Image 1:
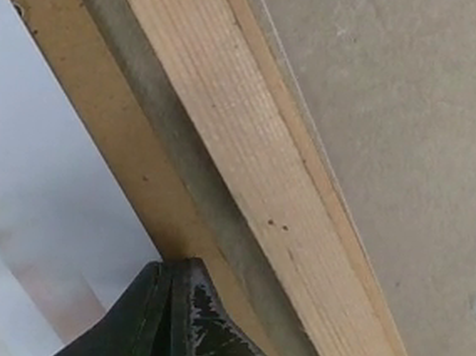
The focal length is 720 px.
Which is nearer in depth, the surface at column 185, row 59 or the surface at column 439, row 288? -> the surface at column 185, row 59
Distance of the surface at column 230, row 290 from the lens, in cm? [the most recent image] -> approx. 15.9 cm
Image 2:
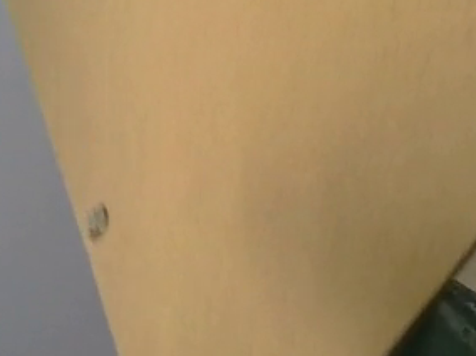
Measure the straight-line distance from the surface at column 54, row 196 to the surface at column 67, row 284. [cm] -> approx. 8.1 cm
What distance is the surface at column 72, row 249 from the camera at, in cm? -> approx. 61.7 cm
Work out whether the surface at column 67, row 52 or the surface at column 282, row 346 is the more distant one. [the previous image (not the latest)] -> the surface at column 282, row 346
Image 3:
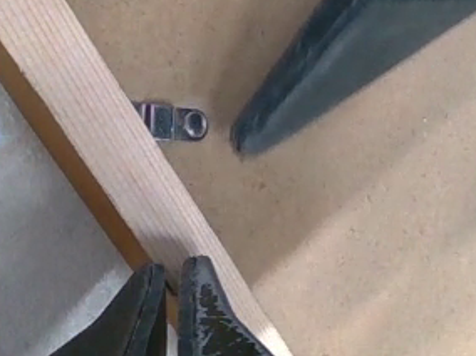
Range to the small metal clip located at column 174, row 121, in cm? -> approx. 15.8 cm
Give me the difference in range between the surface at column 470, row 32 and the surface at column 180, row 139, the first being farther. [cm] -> approx. 4.9 cm
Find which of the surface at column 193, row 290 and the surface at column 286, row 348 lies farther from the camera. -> the surface at column 286, row 348
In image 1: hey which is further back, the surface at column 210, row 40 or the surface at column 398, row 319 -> the surface at column 398, row 319
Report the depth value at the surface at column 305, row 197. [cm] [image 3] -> approx. 18.0 cm
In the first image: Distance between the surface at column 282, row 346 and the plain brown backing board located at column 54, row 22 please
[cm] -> approx. 8.9 cm
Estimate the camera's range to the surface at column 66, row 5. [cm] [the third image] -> approx. 13.3 cm
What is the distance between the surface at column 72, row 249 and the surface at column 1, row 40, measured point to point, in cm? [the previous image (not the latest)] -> approx. 18.5 cm
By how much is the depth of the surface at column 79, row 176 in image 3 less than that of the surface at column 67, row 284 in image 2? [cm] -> 47.6 cm
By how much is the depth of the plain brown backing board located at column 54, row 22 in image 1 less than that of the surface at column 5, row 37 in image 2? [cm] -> 43.1 cm
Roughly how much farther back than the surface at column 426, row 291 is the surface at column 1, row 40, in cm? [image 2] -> approx. 43.7 cm
